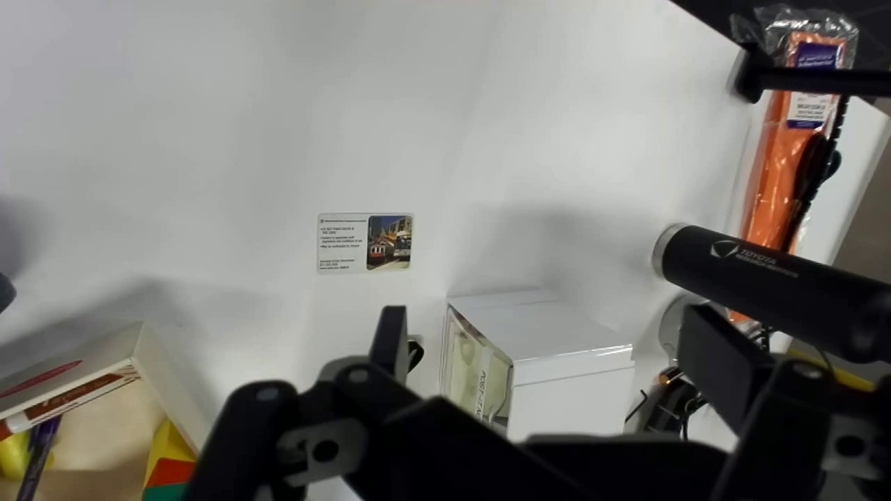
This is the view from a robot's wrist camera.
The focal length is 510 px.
the card actual length (centimetres): 8
the box depth estimate (centimetres): 38
estimated 3D distance, the box seen at (166, 396) to the white note dispenser seen at (550, 348) (centimetres): 29
width (the card) (centimetres): 5
